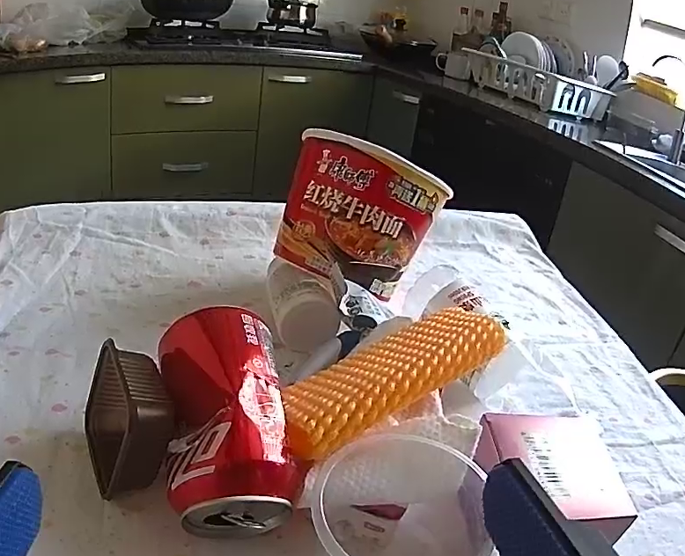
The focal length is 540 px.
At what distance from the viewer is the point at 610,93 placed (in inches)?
57.40

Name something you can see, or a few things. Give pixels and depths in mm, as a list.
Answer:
- dented red can (229,423): 228 mm

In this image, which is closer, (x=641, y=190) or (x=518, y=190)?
(x=641, y=190)

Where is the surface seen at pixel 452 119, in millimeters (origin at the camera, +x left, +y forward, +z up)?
(-312, 1440, 438)

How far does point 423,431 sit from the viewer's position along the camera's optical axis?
0.837 feet

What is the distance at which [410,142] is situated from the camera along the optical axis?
1.617 m

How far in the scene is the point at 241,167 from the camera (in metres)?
1.694

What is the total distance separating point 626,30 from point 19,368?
179.6cm

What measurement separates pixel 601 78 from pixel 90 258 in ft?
5.129

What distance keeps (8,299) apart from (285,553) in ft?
0.997

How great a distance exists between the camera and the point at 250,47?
5.163 feet

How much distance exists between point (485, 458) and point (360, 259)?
0.599 feet

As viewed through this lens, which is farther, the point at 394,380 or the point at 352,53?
the point at 352,53

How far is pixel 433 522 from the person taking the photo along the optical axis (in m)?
0.257

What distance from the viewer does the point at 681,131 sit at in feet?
3.954

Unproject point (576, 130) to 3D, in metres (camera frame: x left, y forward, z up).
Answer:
(-0.589, 1.227, 0.368)

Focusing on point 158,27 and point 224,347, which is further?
point 158,27

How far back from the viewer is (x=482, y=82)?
64.67 inches
